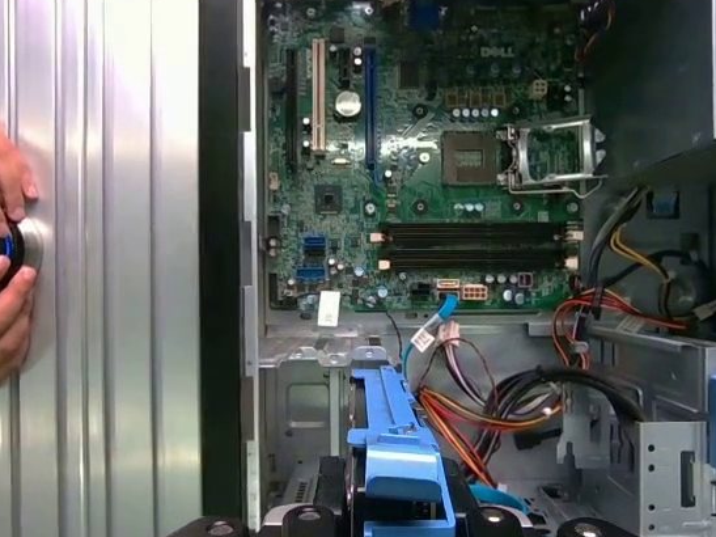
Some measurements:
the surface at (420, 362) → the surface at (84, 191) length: 31.0 centimeters
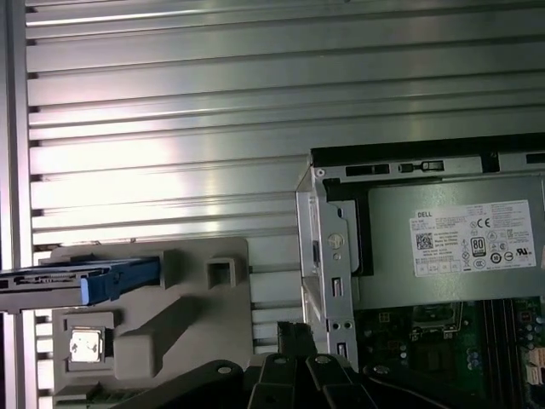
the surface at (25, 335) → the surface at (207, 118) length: 31.4 centimeters
